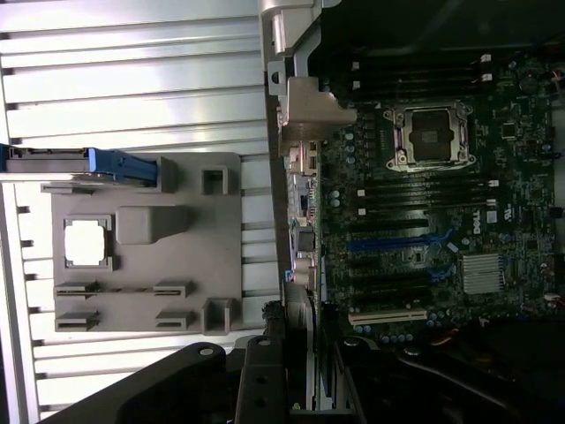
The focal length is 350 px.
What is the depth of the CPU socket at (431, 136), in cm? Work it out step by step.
Actual size: about 8.3 cm
Endpoints: (394, 139), (467, 134)
Size in pixels = sqrt((467 - 394)^2 + (139 - 134)^2) = 73 px
Distance = focal length * actual size / size in pixels = 350 * 8.3 / 73 = 39.8 cm
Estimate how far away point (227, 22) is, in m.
0.396
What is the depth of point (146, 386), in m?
0.082
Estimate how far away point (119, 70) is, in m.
0.400
